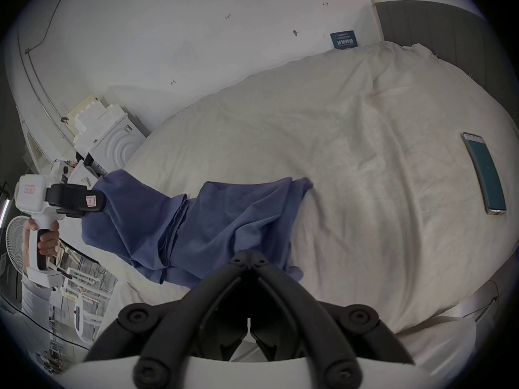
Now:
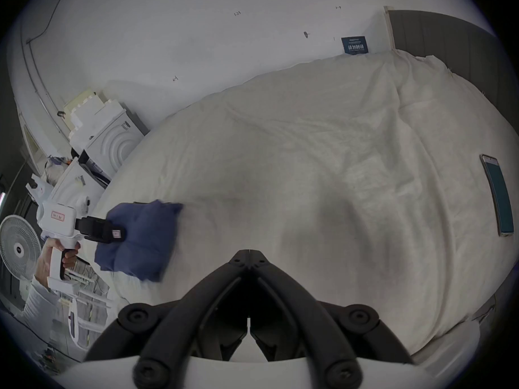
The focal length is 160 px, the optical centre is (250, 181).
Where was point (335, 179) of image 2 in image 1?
[302, 162]
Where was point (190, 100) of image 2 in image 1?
[188, 101]
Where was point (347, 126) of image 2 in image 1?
[319, 115]
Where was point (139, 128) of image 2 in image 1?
[140, 130]
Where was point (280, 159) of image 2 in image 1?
[258, 148]
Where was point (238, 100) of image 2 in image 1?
[230, 99]
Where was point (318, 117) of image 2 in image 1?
[295, 110]
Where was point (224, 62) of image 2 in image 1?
[218, 64]
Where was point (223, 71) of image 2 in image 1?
[218, 73]
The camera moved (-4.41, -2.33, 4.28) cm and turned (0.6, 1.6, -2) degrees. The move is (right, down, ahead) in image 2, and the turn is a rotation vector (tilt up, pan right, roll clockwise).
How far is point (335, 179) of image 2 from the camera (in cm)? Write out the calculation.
Match in image 1: (302, 162)
Lens distortion: too large to triangulate
Estimated depth: about 21.1 cm
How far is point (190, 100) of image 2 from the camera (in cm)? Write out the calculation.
Match in image 1: (188, 101)
Lens distortion: too large to triangulate
Estimated depth: about 112.7 cm
